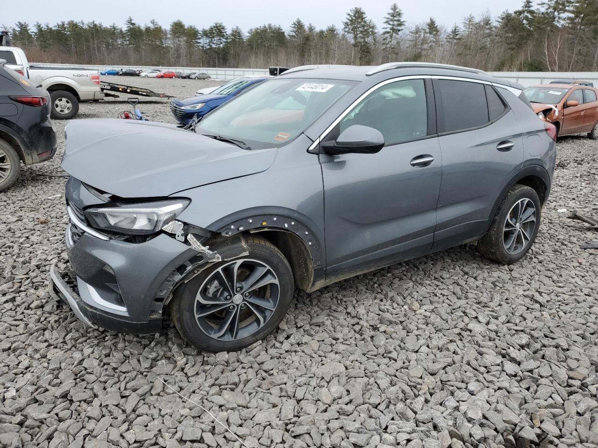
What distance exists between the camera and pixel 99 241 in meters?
2.50

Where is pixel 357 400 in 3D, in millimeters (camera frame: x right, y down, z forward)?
(333, 1011, 2566)

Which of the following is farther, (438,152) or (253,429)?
(438,152)

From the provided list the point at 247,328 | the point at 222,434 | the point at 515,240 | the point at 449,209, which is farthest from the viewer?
the point at 515,240

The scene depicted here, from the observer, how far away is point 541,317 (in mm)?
3471

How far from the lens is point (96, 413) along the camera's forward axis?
7.94 ft

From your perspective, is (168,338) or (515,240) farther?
(515,240)

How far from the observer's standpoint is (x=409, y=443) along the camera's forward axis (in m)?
2.29

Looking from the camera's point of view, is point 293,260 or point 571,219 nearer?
point 293,260

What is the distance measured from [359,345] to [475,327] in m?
0.92

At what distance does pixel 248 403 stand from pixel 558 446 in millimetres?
1635

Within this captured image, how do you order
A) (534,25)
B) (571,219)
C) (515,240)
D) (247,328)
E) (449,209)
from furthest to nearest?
(534,25)
(571,219)
(515,240)
(449,209)
(247,328)

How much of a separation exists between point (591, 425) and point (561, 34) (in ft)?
222

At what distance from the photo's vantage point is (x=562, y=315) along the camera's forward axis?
11.4 feet

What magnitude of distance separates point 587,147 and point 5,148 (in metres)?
13.0

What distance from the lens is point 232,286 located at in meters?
2.73

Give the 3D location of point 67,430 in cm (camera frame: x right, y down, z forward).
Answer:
(-120, 107, 231)

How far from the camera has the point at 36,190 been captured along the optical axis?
21.2 ft

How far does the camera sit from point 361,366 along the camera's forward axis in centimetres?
286

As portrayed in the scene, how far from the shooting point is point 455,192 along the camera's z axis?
11.7ft

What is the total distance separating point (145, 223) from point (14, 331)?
59.9 inches

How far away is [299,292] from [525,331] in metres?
1.73

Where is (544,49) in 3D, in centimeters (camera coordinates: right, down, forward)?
(3110, -2221, 5681)
